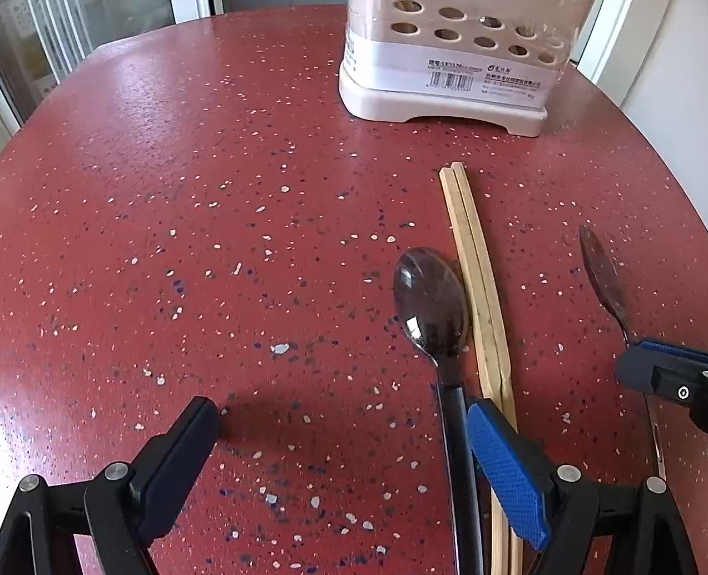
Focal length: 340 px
I'd like to know which is nearer the camera: the red speckled table at [169, 204] or the dark-handled spoon at [434, 311].
A. the red speckled table
B. the dark-handled spoon

B.

I'd like to know which is nearer the camera: the spot at pixel [152, 487] or the spot at pixel [614, 177].
A. the spot at pixel [152, 487]
B. the spot at pixel [614, 177]

A.

I'd like to know which is nearer the camera: the spot at pixel [70, 384] or the spot at pixel [588, 308].
A. the spot at pixel [588, 308]
B. the spot at pixel [70, 384]

B.

